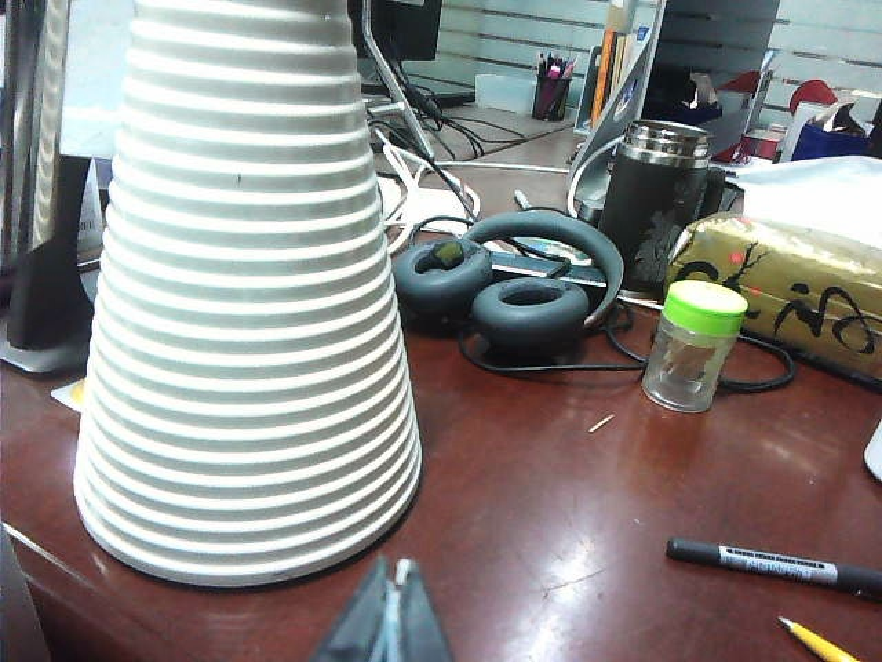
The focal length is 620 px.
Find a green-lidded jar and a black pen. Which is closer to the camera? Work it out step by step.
Green-lidded jar: at (703, 313), depth ~ 40.0 cm
Black pen: at (856, 579), depth ~ 29.9 cm
Compare the depths: 29.9 < 40.0
Answer: black pen
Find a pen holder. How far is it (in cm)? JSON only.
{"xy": [549, 99], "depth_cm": 155.7}
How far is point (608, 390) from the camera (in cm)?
44.4
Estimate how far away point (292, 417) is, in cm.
25.3
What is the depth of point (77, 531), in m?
0.282
